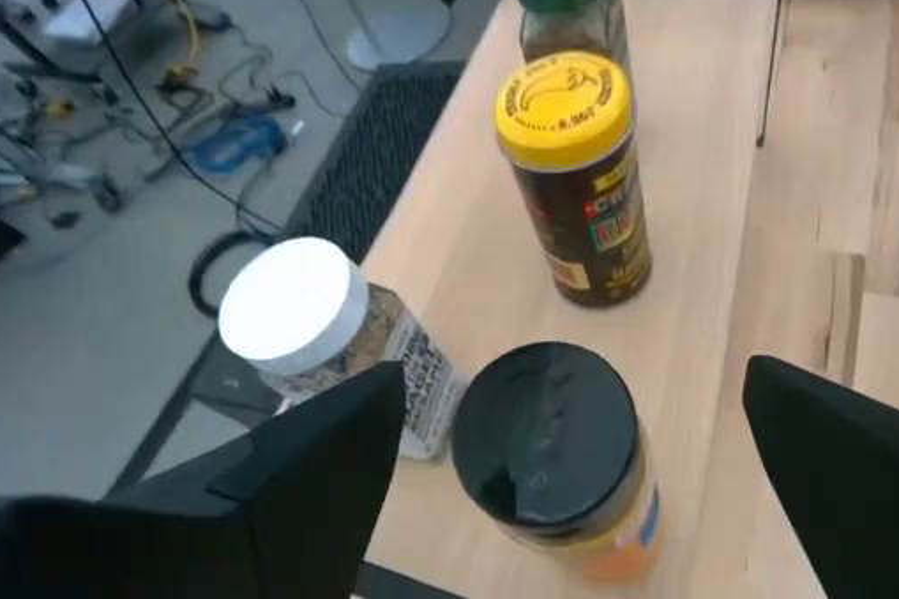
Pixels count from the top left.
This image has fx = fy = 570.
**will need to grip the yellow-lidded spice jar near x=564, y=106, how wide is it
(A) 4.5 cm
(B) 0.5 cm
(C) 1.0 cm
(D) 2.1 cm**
(A)

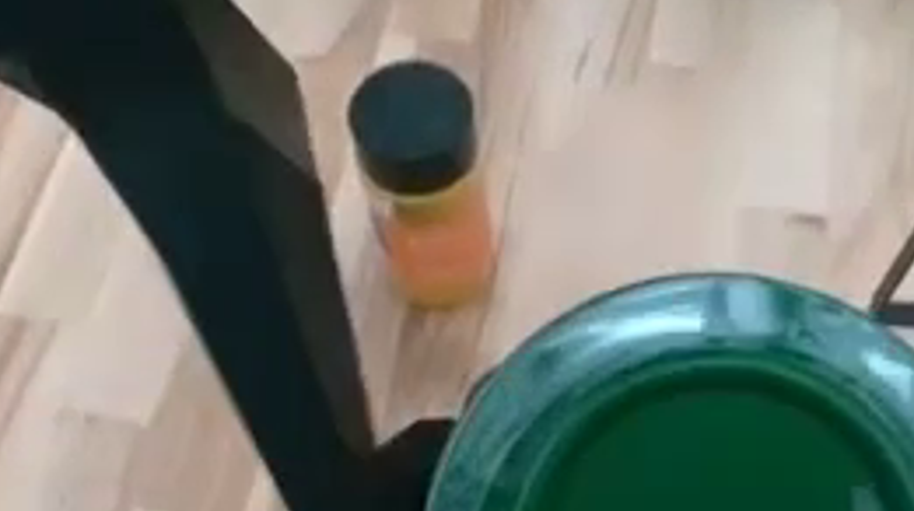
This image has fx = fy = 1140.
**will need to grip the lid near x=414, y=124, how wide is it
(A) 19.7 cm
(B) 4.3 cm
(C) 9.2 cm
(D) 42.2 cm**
(B)

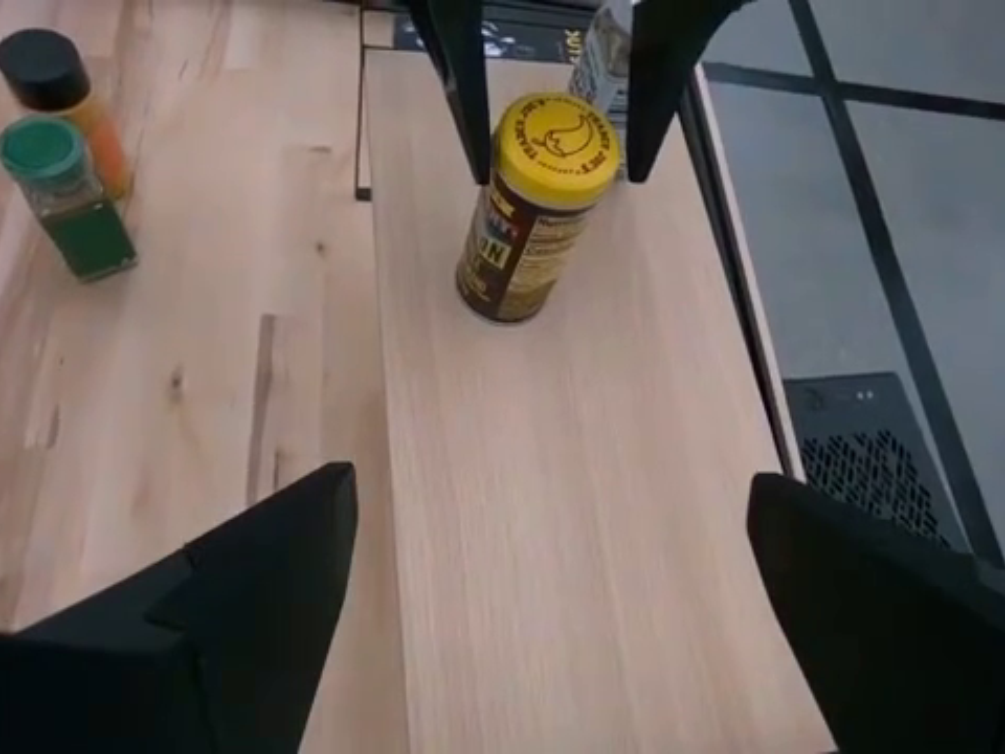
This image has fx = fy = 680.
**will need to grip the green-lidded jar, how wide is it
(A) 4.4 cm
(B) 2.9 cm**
(A)

